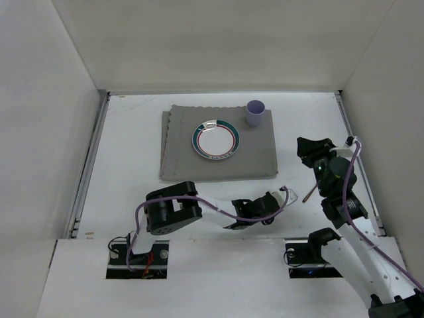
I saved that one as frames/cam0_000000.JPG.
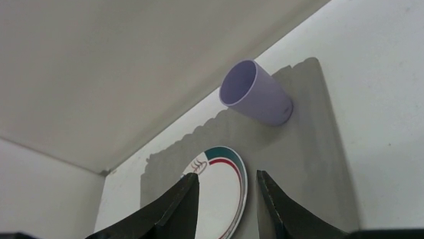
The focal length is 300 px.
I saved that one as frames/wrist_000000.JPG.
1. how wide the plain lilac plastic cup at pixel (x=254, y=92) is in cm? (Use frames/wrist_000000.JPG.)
7.0 cm
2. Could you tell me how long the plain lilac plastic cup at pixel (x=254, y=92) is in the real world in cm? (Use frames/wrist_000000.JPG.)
11.9 cm
